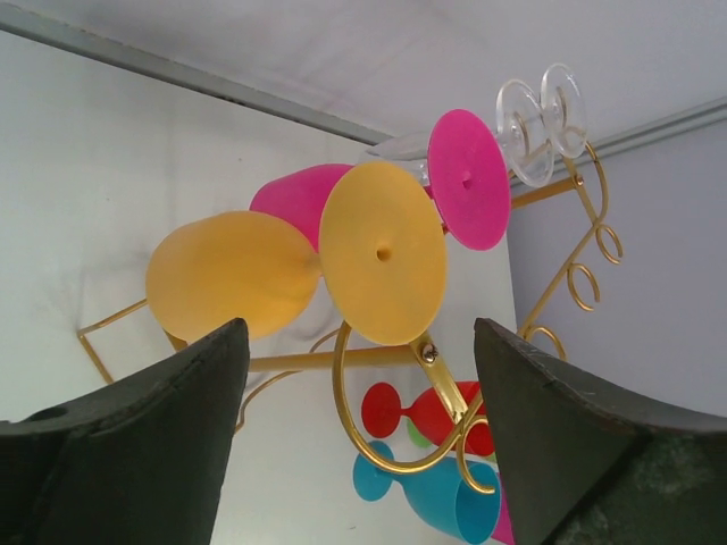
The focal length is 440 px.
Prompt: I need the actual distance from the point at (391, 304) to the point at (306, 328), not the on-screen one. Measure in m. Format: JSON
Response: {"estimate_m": 0.385}

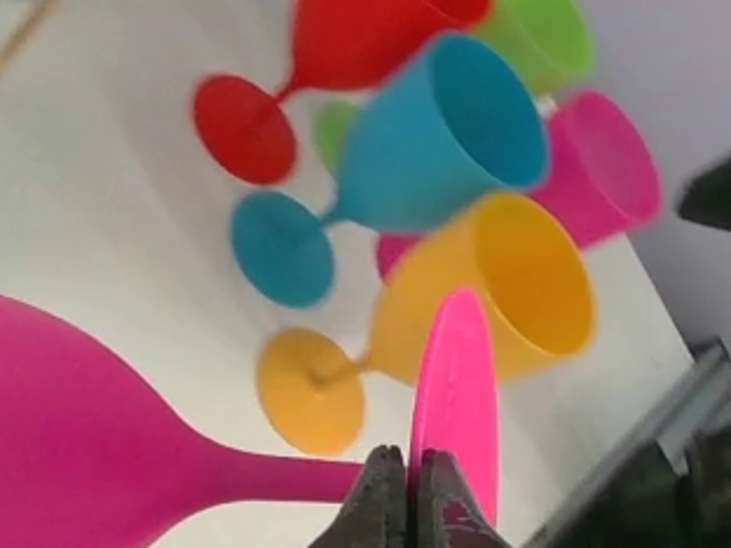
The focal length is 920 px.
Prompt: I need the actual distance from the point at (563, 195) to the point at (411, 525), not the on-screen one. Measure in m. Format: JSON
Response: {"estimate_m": 0.402}

